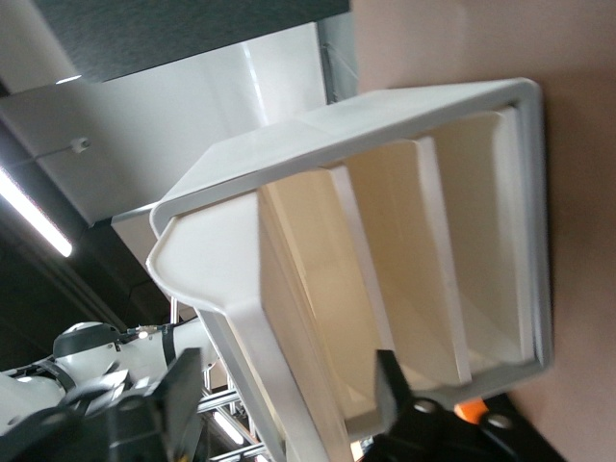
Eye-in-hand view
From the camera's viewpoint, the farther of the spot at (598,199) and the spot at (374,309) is the spot at (374,309).
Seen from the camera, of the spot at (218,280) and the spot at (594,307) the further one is the spot at (594,307).
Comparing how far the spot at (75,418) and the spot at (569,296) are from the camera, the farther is the spot at (569,296).
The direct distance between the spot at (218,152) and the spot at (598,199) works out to 36.8 centimetres.
